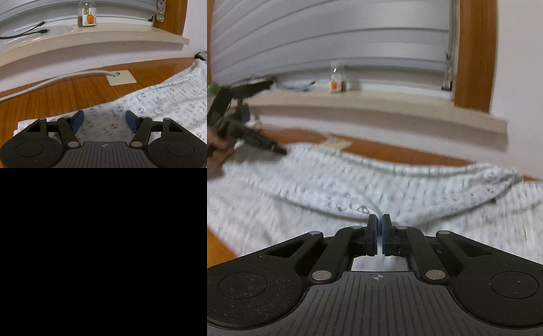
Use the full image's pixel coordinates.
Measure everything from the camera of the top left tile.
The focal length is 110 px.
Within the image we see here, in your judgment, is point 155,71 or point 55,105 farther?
point 155,71

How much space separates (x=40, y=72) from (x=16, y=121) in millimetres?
138

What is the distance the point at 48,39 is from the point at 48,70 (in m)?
0.096

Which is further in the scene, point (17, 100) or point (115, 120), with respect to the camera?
point (17, 100)

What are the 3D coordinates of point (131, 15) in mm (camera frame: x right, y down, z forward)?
(103, -251, 326)

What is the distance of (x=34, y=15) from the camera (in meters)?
0.205

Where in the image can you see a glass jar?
[87, 16]

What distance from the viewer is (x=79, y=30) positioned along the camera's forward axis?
0.198m

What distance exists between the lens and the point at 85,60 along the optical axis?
0.271m

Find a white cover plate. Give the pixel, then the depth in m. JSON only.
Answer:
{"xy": [121, 77], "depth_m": 0.266}

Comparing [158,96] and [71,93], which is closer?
[158,96]

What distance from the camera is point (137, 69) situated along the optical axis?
0.989 ft

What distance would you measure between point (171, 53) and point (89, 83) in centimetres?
37.2

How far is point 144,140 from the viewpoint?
6.1 cm

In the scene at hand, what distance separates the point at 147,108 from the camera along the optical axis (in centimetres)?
17.1

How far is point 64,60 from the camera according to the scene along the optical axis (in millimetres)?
249

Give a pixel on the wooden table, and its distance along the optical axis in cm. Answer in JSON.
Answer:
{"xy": [59, 100], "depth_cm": 20.0}

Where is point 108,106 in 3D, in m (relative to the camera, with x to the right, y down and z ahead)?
(0.009, 0.037, 0.175)

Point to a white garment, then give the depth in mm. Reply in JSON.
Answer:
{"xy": [167, 103], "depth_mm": 181}

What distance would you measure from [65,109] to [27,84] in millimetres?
146

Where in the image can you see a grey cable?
[51,80]

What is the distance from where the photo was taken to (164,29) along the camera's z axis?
0.344 m
